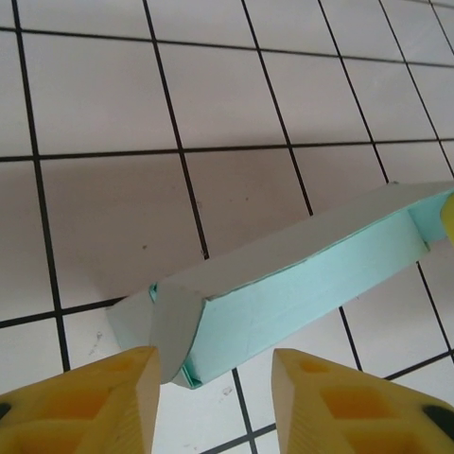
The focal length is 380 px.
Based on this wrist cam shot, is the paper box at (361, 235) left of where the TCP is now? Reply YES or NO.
NO.

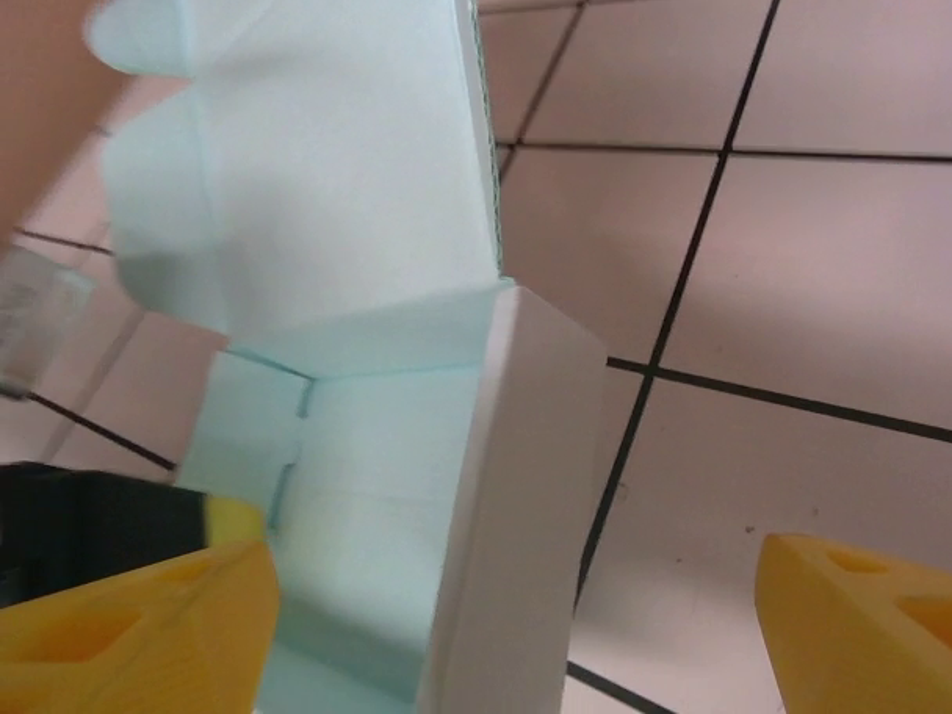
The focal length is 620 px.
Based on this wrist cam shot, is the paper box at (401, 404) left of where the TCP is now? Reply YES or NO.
YES.

